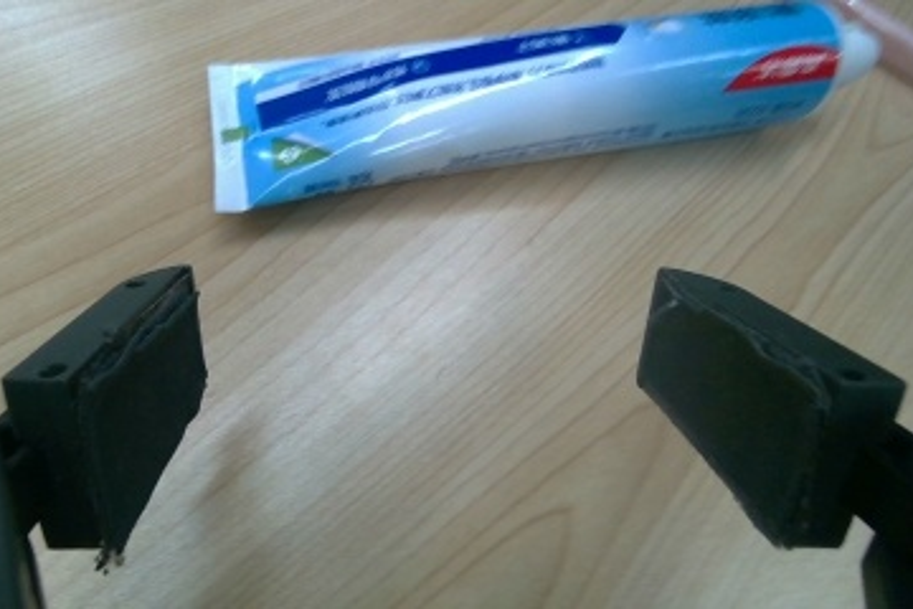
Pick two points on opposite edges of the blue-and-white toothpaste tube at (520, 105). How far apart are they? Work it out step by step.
Physical span ≈ 21.1 cm
Opposite edges: (214, 140), (872, 66)
Apparent span = √((872 − 214)² + (140 − 66)²) = 662 px
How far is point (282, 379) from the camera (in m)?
0.13
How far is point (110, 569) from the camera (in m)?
0.11
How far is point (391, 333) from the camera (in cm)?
14.3
